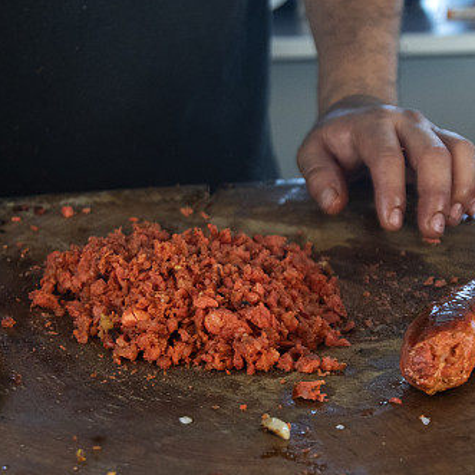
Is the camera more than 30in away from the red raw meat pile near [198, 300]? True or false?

True.

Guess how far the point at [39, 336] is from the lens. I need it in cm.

96.7cm.

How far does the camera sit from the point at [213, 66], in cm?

137.4cm.

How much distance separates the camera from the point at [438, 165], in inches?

43.7in.

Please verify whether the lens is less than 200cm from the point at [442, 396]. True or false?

True.

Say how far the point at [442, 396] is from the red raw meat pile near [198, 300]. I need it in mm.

182mm.

